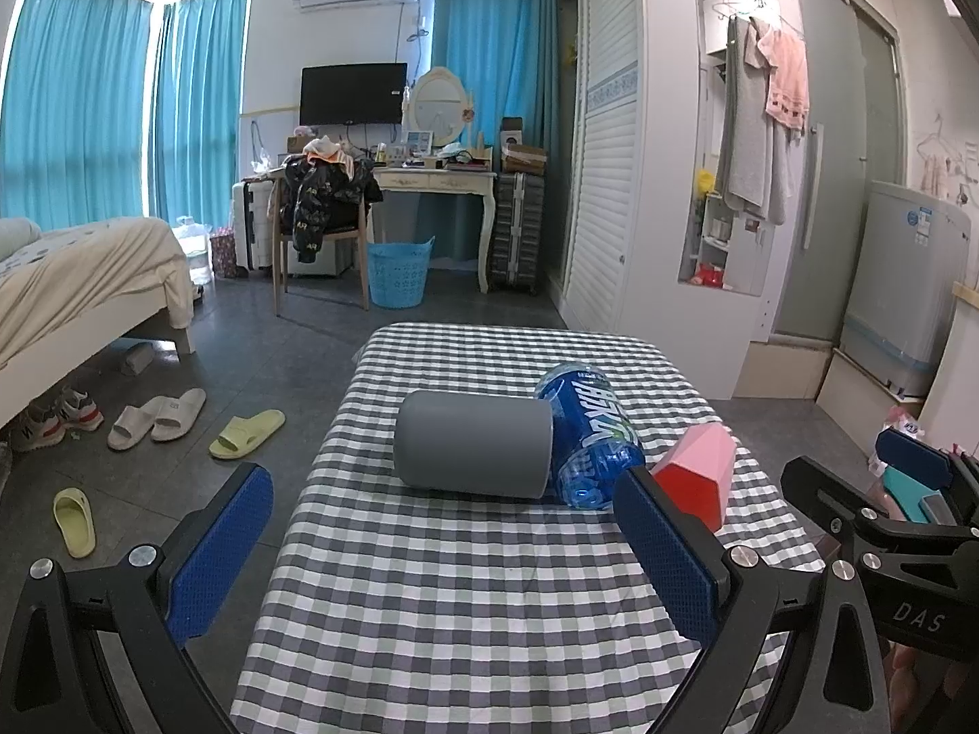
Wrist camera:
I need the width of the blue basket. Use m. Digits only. 0.297
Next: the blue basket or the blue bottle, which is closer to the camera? blue bottle
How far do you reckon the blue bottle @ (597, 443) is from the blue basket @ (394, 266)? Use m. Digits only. 1.854
